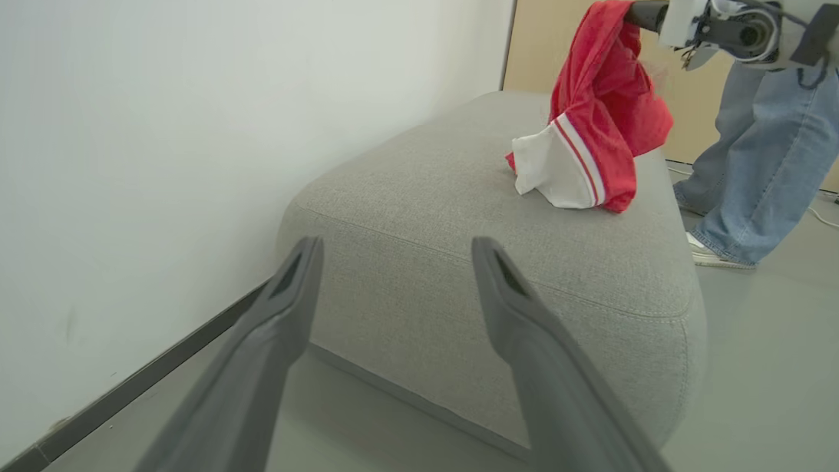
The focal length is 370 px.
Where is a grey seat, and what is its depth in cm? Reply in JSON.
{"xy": [399, 207], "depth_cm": 50.3}
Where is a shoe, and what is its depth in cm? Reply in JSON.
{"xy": [706, 259], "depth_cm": 100.4}
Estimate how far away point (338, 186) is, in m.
0.56
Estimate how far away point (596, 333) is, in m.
0.39
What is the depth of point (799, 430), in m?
0.59
